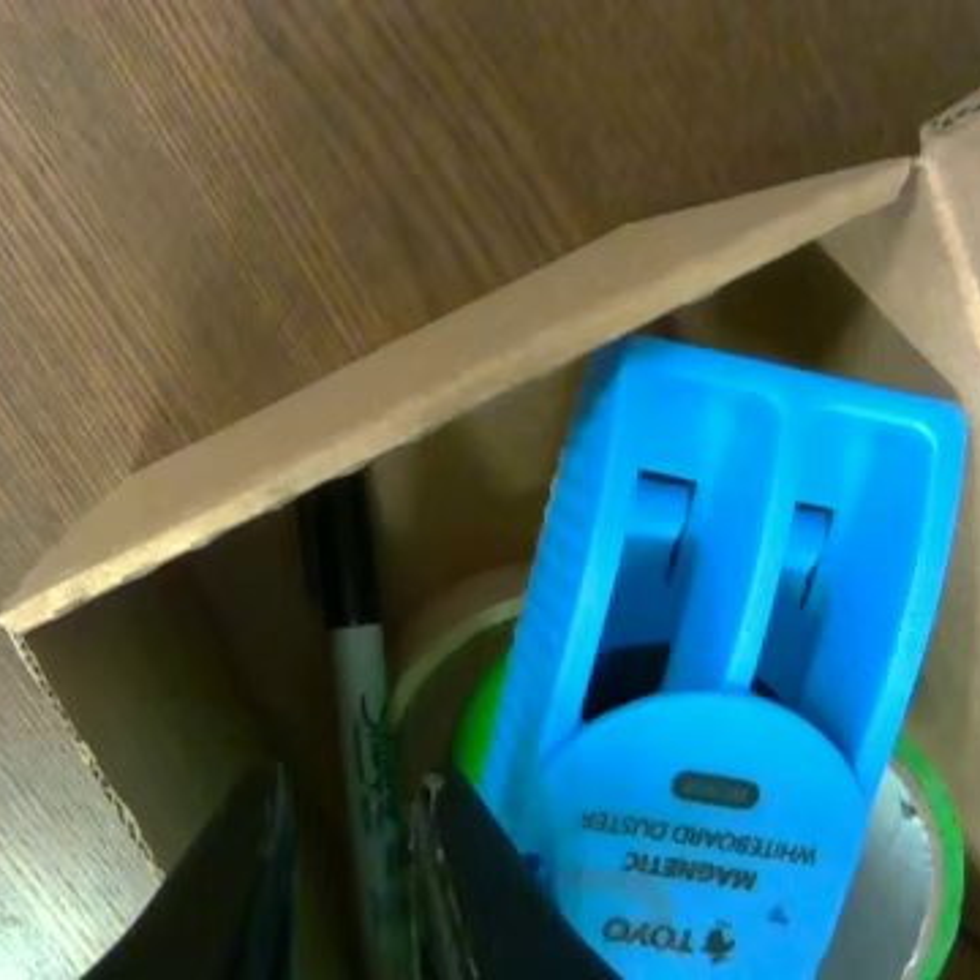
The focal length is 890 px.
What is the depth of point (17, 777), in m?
0.226
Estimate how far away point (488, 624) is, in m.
0.197
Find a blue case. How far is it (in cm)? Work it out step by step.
Position in the image: (736, 581)
Endpoints: (522, 623), (902, 718)
Span in the image = √((902 - 522)² + (718 - 623)²) = 392 px
Physical span ≈ 5.5 cm
Depth = focal length · physical span / span in the image = 890 · 5.5 / 392 = 12.5 cm
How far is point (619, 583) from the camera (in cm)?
12.7
